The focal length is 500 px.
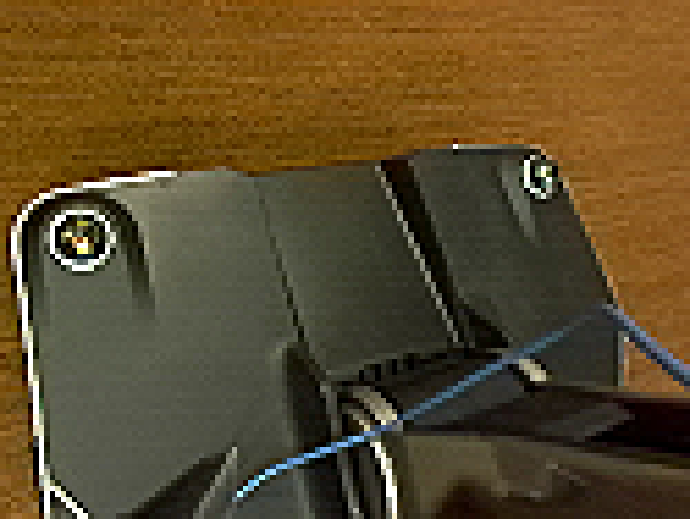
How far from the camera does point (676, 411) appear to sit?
281 millimetres

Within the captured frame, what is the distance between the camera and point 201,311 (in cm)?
44.5

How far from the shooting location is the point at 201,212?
0.474 meters

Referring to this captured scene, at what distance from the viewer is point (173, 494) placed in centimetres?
10.1

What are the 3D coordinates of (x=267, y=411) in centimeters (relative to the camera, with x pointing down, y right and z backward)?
(13.2, -6.8, -43.2)

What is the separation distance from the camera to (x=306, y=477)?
0.419m

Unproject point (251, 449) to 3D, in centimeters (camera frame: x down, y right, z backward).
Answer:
(16.1, -8.0, -41.8)

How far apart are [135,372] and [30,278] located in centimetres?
11.7

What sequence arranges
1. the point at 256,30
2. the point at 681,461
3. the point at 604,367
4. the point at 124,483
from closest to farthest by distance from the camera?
the point at 681,461 → the point at 124,483 → the point at 604,367 → the point at 256,30

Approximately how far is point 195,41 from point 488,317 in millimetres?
647

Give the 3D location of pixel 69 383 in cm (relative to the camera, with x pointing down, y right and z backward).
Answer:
(10.2, -22.6, -39.2)

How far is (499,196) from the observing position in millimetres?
625

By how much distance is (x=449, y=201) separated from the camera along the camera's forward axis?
0.593 m

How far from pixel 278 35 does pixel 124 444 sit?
2.258ft

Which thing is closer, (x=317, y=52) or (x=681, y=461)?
(x=681, y=461)

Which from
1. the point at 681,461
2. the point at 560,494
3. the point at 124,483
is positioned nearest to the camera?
the point at 681,461

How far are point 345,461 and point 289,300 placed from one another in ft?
0.499

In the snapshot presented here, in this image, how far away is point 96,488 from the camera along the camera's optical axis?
381 millimetres

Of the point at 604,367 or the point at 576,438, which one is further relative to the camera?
the point at 604,367

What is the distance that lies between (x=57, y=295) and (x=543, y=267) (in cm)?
52.7

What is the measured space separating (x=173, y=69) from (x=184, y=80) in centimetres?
2.5

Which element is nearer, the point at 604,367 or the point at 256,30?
the point at 604,367

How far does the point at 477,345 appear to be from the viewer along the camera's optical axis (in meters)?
0.546
